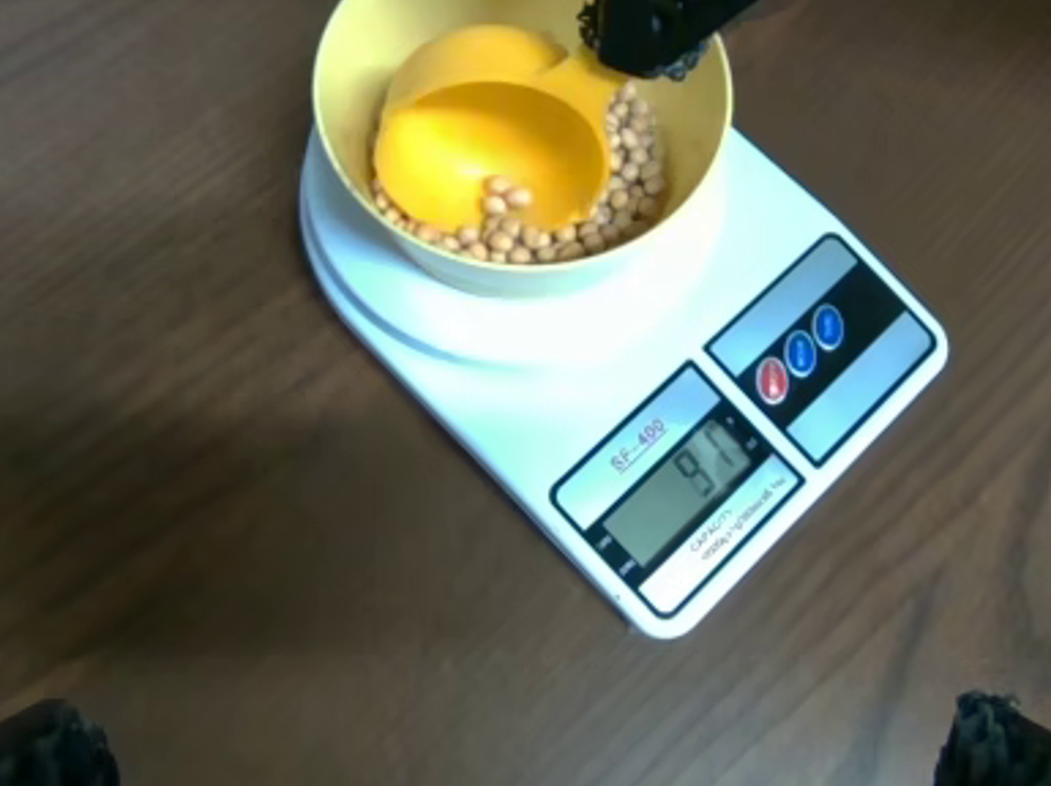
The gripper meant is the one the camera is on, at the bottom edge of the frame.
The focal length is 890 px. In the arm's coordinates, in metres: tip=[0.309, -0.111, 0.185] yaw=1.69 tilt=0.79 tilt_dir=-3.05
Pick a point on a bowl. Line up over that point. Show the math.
Bowl: at (394, 6)
Where the gripper would land: (507, 758)
Offset right in the picture: about -0.039 m
Offset up in the picture: about 0.218 m
Picture right, in the arm's axes = (cos(yaw), sin(yaw)) = (cos(1.69), sin(1.69)) = (-0.119, 0.993)
Picture up, in the arm's axes = (-sin(yaw), cos(yaw)) = (-0.993, -0.119)
Move = offset right * picture right + offset up * picture up = -0.039 * (-0.119, 0.993) + 0.218 * (-0.993, -0.119) = (-0.212, -0.065) m
Target = tip + move = (0.309, -0.111) + (-0.212, -0.065) = (0.097, -0.176) m
Distance to move = sqrt((-0.212)^2 + (-0.065)^2) = 0.222 m
Lined up to begin with (within 0.02 m)? 0.222 >= 0.02, so no
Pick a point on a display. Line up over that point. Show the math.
Display: at (702, 465)
Where the gripper would land: (507, 758)
Offset right in the picture: about 0.061 m
Offset up in the picture: about 0.090 m
Picture right, in the arm's axes = (cos(yaw), sin(yaw)) = (cos(1.69), sin(1.69)) = (-0.119, 0.993)
Picture up, in the arm's axes = (-sin(yaw), cos(yaw)) = (-0.993, -0.119)
Move = offset right * picture right + offset up * picture up = 0.061 * (-0.119, 0.993) + 0.090 * (-0.993, -0.119) = (-0.097, 0.050) m
Target = tip + move = (0.309, -0.111) + (-0.097, 0.050) = (0.212, -0.061) m
Distance to move = sqrt((-0.097)^2 + 0.050^2) = 0.109 m
Lined up to begin with (within 0.02 m)? 0.109 >= 0.02, so no
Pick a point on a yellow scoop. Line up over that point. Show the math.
Yellow scoop: at (498, 102)
Where the gripper would land: (507, 758)
Offset right in the picture: about -0.006 m
Offset up in the picture: about 0.162 m
Picture right, in the arm's axes = (cos(yaw), sin(yaw)) = (cos(1.69), sin(1.69)) = (-0.119, 0.993)
Picture up, in the arm's axes = (-sin(yaw), cos(yaw)) = (-0.993, -0.119)
Move = offset right * picture right + offset up * picture up = -0.006 * (-0.119, 0.993) + 0.162 * (-0.993, -0.119) = (-0.160, -0.025) m
Target = tip + move = (0.309, -0.111) + (-0.160, -0.025) = (0.149, -0.136) m
Distance to move = sqrt((-0.160)^2 + (-0.025)^2) = 0.162 m
Lined up to begin with (within 0.02 m)? 0.162 >= 0.02, so no
